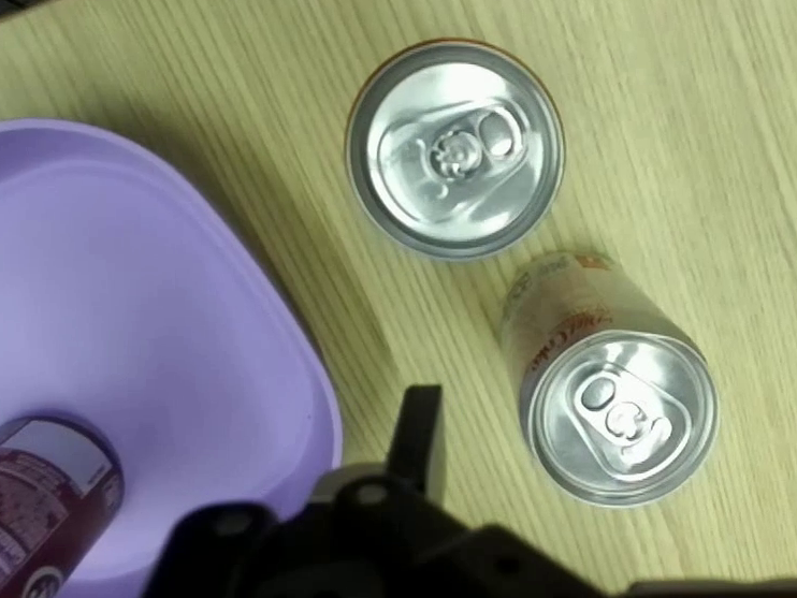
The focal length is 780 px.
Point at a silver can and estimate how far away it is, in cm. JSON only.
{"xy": [609, 365], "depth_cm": 21.3}
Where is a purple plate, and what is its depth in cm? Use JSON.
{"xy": [41, 285], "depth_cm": 29.5}
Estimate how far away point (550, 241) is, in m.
0.309
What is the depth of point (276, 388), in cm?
31.3
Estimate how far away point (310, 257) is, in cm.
30.3
